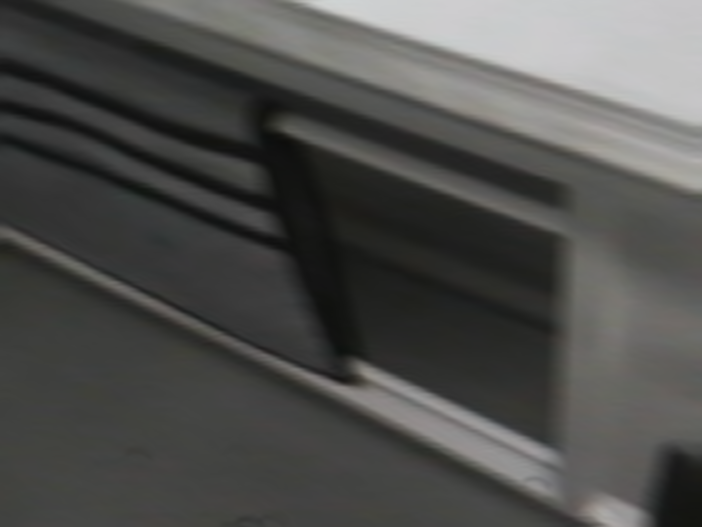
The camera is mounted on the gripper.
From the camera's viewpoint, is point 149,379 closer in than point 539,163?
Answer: Nope.
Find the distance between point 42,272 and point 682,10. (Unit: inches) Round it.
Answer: 44 inches.
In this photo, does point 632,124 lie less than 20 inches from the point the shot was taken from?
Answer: Yep.
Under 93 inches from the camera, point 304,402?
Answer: Yep.
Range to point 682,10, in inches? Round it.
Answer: 12 inches.
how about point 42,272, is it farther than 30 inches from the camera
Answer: Yep.
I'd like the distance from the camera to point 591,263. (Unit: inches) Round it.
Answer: 17 inches.
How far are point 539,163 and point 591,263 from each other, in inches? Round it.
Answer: 4 inches.
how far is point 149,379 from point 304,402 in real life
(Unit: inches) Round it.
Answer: 7 inches.
